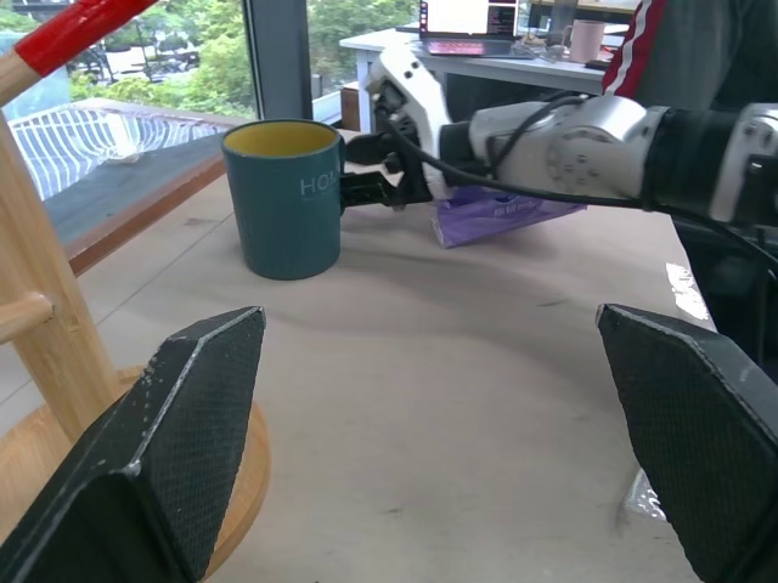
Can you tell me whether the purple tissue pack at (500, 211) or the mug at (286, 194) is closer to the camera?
Should be the mug.
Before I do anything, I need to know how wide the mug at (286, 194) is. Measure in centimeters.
Looks like 7.2cm.
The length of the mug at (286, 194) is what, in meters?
Maybe 0.119m.
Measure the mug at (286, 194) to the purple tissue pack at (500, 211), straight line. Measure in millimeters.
That's roughly 165mm.
